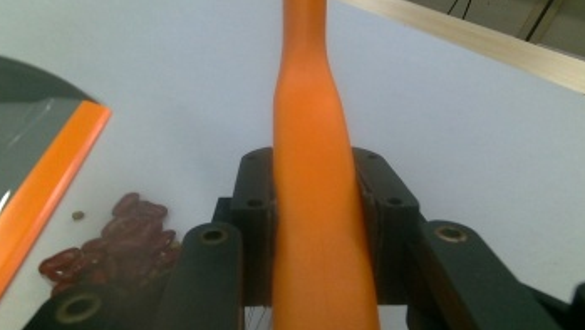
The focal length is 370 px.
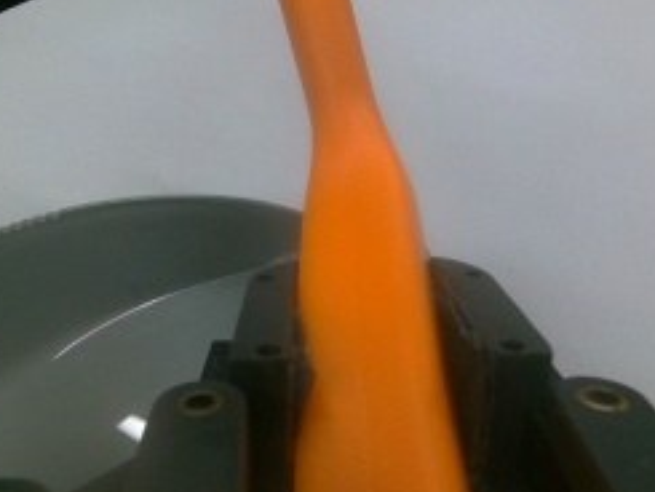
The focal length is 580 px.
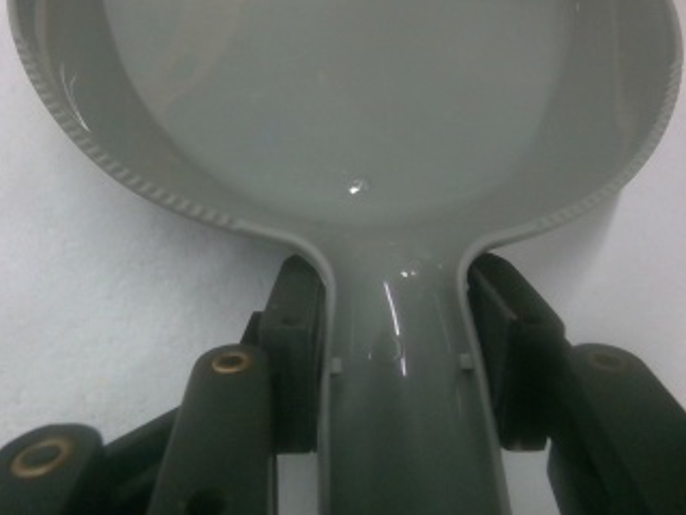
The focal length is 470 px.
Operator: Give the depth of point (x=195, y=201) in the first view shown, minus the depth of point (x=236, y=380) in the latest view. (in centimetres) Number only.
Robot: 11.0
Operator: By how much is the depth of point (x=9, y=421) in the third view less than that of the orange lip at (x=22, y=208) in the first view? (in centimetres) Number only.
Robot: 4.3
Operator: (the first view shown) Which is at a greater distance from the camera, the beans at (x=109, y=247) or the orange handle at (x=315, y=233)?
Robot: beans
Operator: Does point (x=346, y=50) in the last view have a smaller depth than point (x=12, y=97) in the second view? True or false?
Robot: true
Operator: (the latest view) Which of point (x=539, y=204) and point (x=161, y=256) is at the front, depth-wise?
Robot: point (x=539, y=204)
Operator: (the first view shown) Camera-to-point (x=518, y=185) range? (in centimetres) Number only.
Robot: 20.2
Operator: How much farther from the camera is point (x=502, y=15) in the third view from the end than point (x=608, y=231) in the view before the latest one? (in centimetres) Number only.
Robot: 100.5
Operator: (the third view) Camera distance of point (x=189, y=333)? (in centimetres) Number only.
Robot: 13.4
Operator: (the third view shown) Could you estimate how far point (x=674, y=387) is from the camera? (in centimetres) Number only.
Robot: 14.6
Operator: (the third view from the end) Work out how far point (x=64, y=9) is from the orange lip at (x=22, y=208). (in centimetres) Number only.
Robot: 21.8
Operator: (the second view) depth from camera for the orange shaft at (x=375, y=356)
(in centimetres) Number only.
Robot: 8.5
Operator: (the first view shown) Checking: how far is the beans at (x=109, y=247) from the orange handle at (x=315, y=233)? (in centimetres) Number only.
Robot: 11.2
